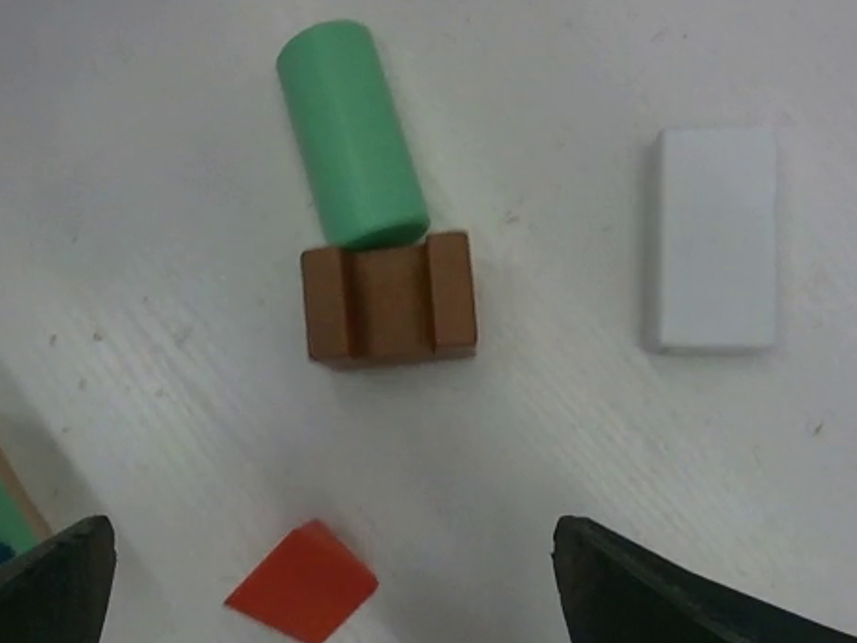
<question>What would the brown notched block near (x=396, y=304) measure tip to tip?
A. 130 mm
B. 76 mm
C. 26 mm
D. 44 mm</question>
<answer>D</answer>
<question>What's the grasp width for the red block near (x=308, y=585)?
A. 5 mm
B. 31 mm
C. 9 mm
D. 16 mm</question>
<answer>B</answer>
<question>I'd like to know the width of the green cylinder.
A. 28 mm
B. 59 mm</question>
<answer>A</answer>
<question>Figure out the length of the green cylinder.
A. 64 mm
B. 36 mm</question>
<answer>A</answer>
<question>Width across the white block near (x=713, y=267), please.
A. 30 mm
B. 17 mm
C. 10 mm
D. 6 mm</question>
<answer>A</answer>
<question>What width must the gripper clear to close on the brown notched block near (x=396, y=304)?
A. 17 mm
B. 31 mm
C. 56 mm
D. 9 mm</question>
<answer>B</answer>
